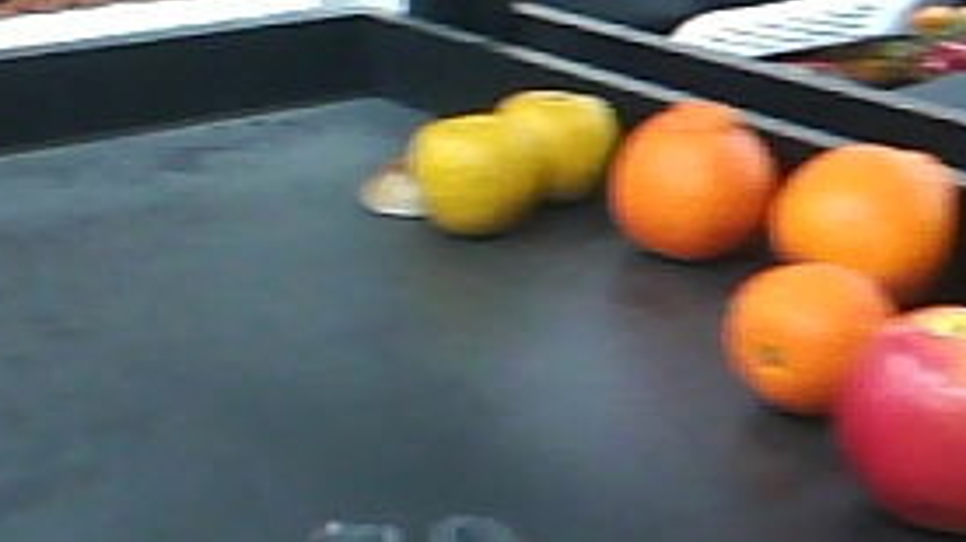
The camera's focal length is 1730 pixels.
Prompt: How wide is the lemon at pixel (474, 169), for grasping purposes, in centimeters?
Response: That'd be about 8.1 centimeters.

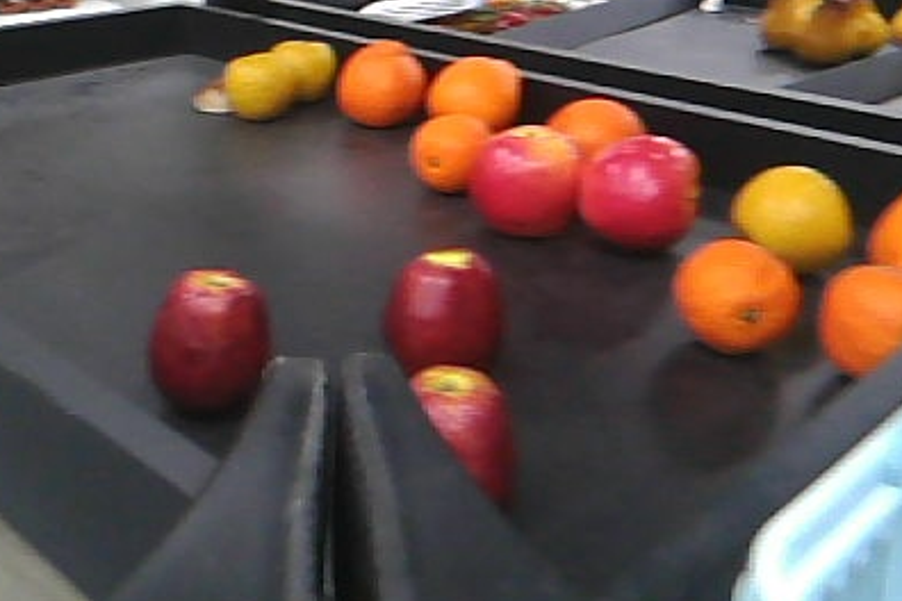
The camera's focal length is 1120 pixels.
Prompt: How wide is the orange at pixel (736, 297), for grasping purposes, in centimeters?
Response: That'd be about 7.1 centimeters.

